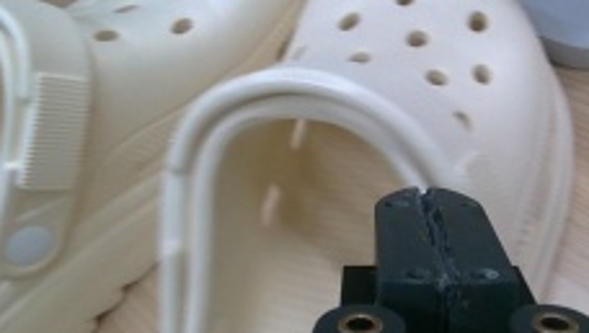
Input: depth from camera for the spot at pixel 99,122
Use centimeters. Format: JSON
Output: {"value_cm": 20.5}
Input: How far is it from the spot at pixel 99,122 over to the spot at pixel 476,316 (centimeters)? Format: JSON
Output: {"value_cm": 16.3}
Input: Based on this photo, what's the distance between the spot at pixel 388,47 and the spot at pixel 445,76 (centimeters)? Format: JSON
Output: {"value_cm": 2.1}
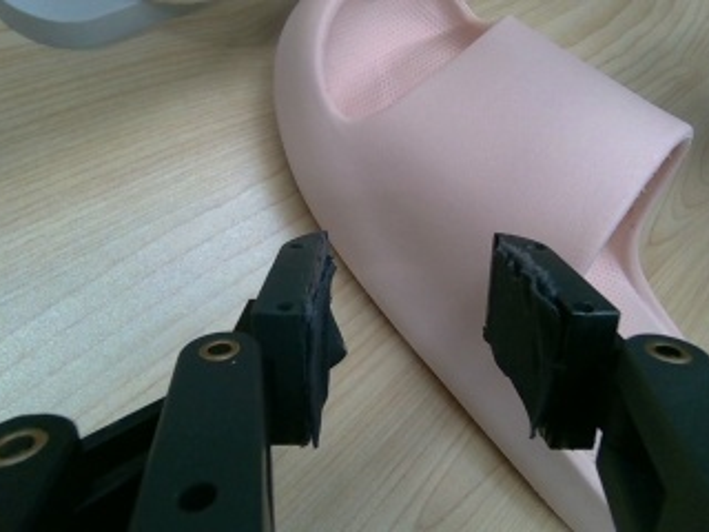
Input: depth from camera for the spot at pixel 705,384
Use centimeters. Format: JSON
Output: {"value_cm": 6.3}
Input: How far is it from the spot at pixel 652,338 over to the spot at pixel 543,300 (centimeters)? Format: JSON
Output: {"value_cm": 1.7}
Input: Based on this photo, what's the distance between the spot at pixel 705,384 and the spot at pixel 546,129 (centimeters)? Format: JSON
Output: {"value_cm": 9.3}
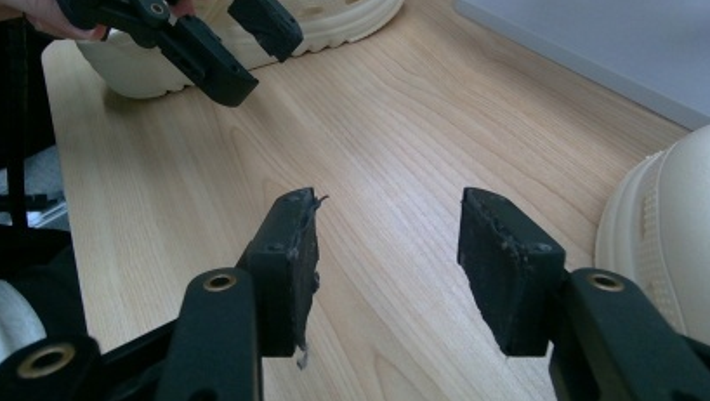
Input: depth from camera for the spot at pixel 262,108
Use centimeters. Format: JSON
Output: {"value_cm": 28.0}
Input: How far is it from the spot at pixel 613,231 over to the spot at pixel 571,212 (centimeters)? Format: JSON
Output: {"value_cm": 2.6}
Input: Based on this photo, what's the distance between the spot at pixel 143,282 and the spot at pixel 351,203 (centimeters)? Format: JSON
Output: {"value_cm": 13.0}
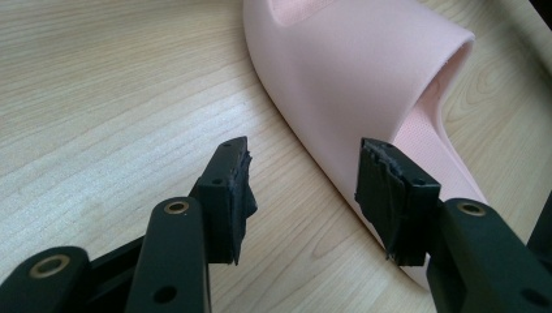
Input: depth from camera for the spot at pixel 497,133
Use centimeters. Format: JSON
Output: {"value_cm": 28.4}
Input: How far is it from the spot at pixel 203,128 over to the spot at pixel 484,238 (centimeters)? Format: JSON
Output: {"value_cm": 13.8}
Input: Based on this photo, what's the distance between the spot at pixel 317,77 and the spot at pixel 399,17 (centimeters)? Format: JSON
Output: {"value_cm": 5.4}
